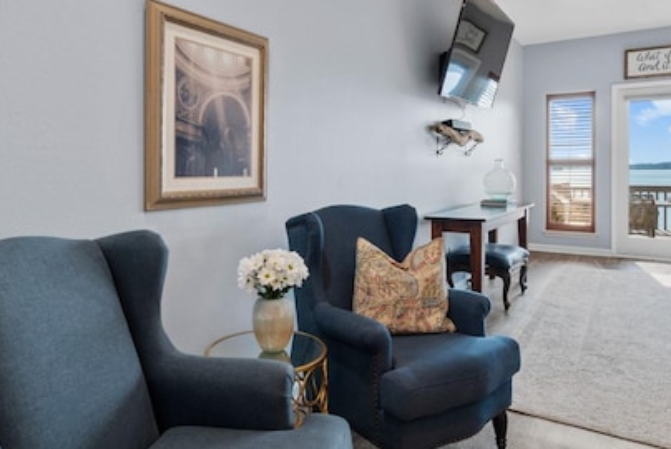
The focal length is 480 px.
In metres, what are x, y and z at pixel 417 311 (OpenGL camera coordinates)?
(0.35, -0.36, -2.07)

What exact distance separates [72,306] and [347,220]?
1.31m

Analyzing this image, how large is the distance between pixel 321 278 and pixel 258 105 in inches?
30.7

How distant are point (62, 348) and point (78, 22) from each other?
909mm

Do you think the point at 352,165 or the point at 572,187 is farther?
the point at 572,187

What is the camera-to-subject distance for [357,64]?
2.77 m

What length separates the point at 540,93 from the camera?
6063 millimetres

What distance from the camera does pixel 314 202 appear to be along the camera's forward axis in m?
2.48

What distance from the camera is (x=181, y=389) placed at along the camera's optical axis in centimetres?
135

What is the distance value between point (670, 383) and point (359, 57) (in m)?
2.47

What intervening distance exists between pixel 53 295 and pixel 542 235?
19.9 feet

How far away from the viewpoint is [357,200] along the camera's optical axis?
2.84 metres

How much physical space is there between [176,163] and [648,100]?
5790 millimetres

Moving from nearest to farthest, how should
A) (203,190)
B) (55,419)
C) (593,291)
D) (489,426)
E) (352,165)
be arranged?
(55,419)
(203,190)
(489,426)
(352,165)
(593,291)

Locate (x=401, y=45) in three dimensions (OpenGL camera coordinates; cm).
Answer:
(46, 124, -324)

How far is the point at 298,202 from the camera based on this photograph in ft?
7.76

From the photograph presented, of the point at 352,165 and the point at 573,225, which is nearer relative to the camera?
the point at 352,165

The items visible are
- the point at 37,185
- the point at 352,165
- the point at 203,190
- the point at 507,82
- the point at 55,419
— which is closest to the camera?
the point at 55,419

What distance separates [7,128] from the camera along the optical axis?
1254 millimetres

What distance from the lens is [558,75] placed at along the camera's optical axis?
5916 millimetres

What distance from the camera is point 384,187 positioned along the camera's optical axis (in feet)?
10.2

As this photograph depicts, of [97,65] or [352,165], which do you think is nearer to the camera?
[97,65]

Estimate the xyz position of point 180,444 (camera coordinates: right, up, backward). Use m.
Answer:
(-0.38, -0.54, -1.26)
